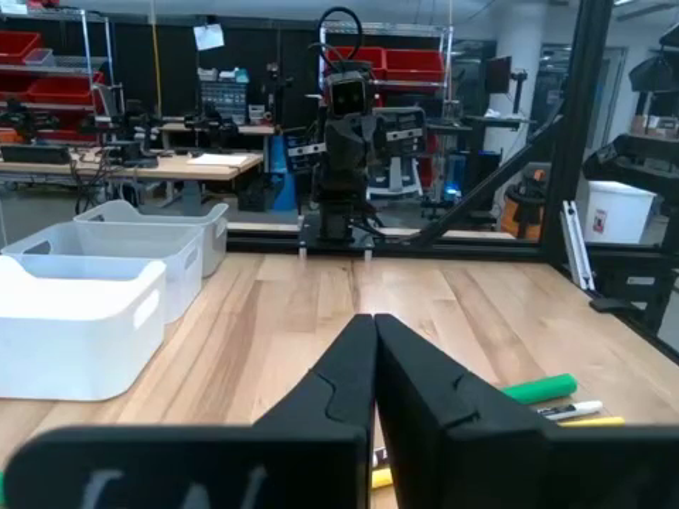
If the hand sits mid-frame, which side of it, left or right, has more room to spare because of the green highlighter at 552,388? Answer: left
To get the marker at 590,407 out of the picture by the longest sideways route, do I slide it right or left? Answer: left
